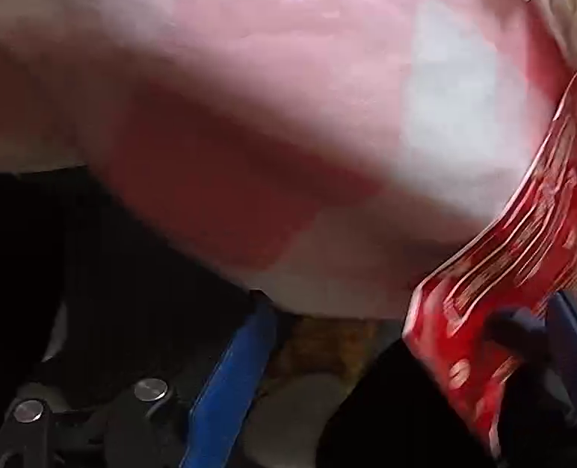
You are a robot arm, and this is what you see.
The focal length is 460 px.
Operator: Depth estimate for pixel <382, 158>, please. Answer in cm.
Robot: 9.6 centimetres from the camera.
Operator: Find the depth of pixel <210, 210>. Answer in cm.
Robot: Maybe 11.0 centimetres.
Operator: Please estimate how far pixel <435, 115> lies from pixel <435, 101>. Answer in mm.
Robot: It comes to 4 millimetres.
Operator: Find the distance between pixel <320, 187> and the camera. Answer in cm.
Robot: That's 9.8 centimetres.
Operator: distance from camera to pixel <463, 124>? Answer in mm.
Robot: About 112 millimetres from the camera.
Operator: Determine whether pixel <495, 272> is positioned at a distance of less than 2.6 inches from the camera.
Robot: no
